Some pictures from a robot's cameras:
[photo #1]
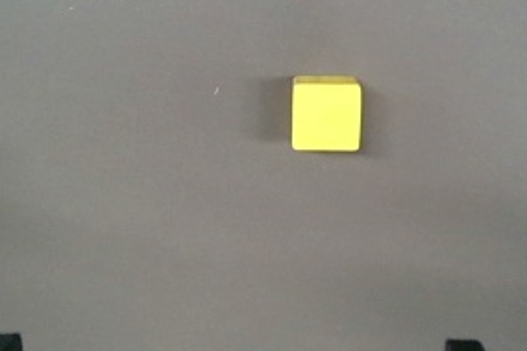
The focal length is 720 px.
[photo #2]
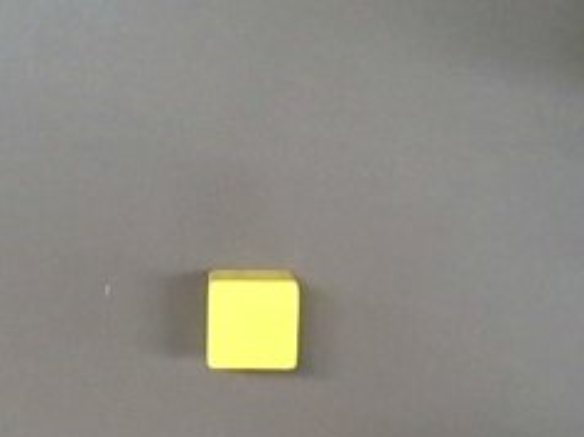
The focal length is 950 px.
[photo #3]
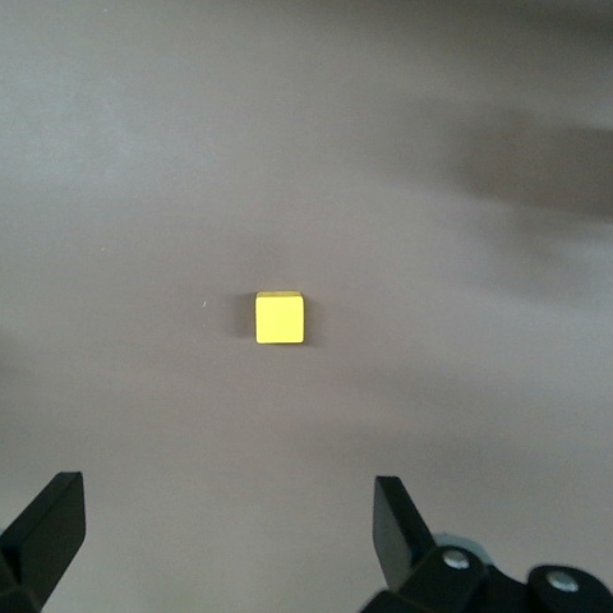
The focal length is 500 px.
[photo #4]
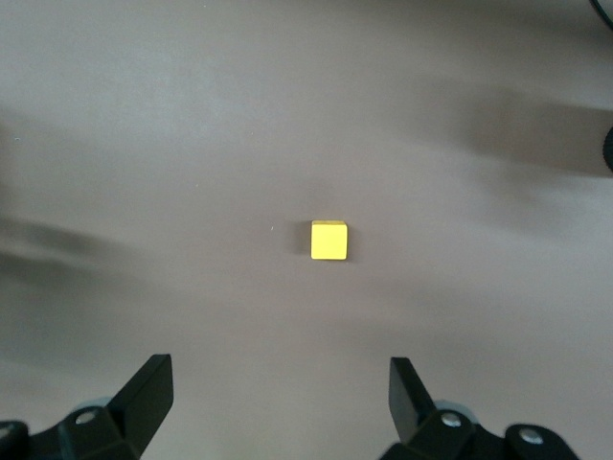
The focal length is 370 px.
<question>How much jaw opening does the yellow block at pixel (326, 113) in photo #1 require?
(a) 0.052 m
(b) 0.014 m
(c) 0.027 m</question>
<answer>a</answer>
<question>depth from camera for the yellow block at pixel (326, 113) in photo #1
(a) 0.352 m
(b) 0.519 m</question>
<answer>b</answer>
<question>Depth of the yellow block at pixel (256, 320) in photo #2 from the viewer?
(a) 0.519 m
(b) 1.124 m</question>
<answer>a</answer>
